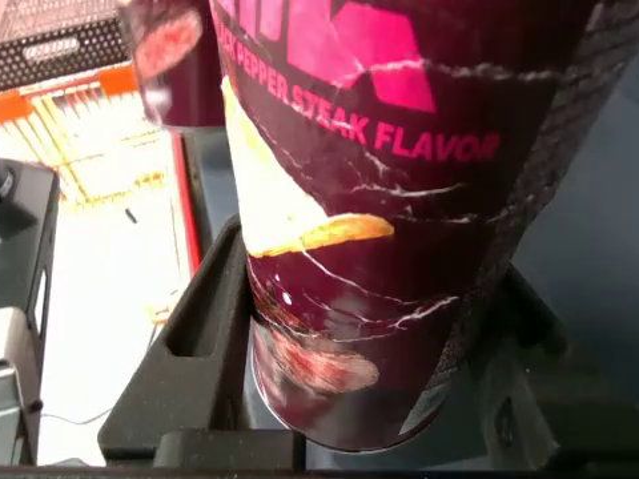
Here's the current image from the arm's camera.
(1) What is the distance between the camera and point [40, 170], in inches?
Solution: 19.1 in
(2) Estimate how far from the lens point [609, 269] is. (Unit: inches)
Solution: 9.1 in
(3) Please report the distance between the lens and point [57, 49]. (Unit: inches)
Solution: 25.4 in
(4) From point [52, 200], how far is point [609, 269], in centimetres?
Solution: 50.9 cm
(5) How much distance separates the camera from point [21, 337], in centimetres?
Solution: 35.6 cm
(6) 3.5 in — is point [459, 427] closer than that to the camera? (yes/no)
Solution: no
